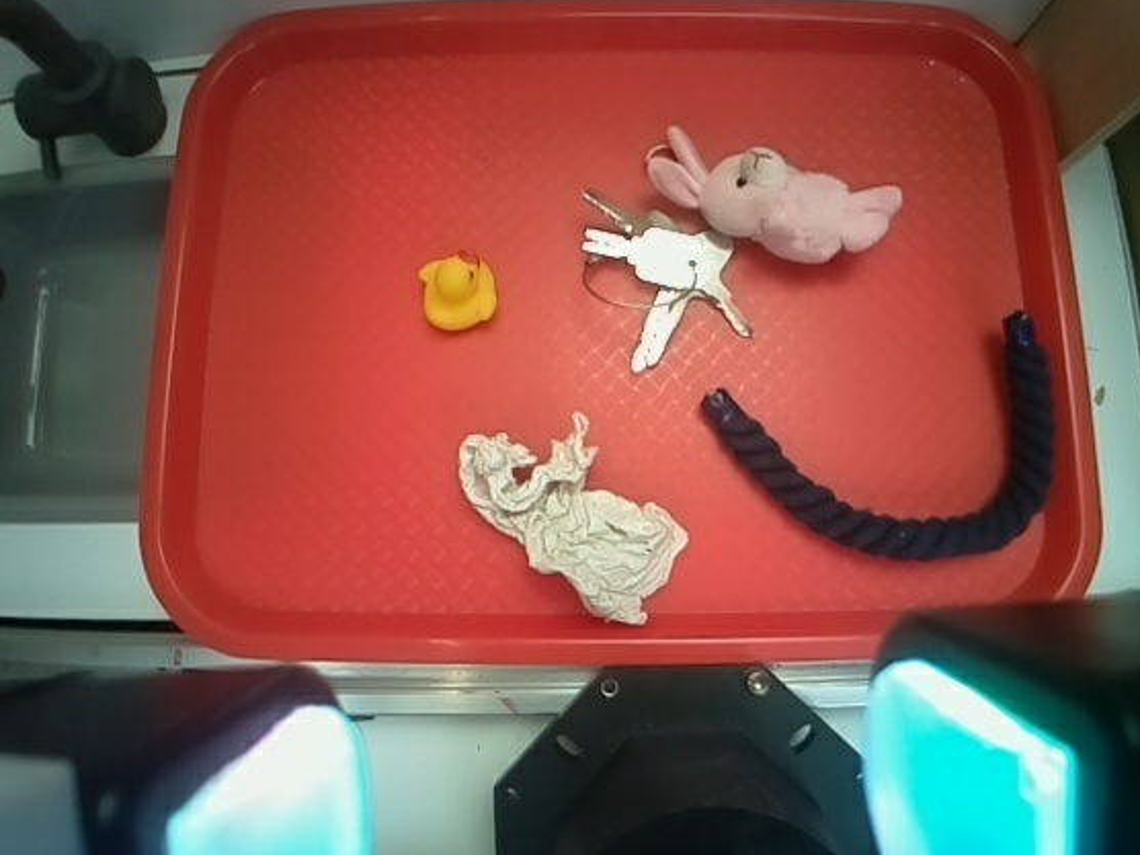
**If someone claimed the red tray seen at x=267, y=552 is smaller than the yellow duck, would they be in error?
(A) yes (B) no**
(A)

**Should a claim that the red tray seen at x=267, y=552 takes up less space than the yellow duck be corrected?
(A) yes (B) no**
(A)

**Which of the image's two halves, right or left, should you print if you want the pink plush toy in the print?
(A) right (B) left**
(A)

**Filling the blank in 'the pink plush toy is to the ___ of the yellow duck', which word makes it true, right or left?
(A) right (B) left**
(A)

